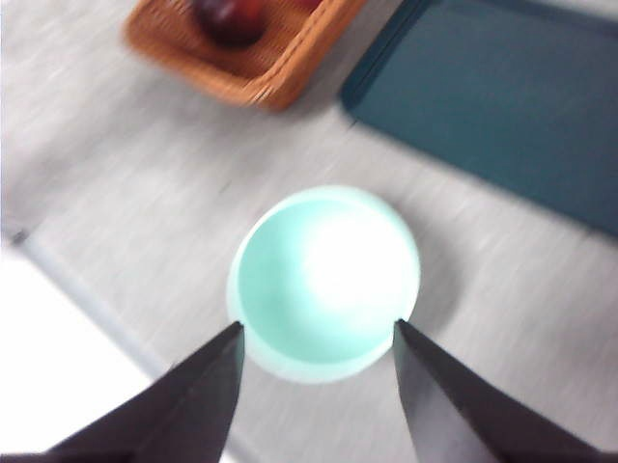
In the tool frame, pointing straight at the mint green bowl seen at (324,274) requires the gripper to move down.
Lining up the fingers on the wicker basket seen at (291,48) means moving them 0.02 meters to the left and 0.08 meters up.
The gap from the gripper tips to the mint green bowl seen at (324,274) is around 0.20 meters.
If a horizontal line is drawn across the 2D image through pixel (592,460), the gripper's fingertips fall above it.
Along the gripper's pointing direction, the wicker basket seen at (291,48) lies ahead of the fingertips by 0.26 meters.
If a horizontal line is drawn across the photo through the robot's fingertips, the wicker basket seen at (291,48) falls above it.
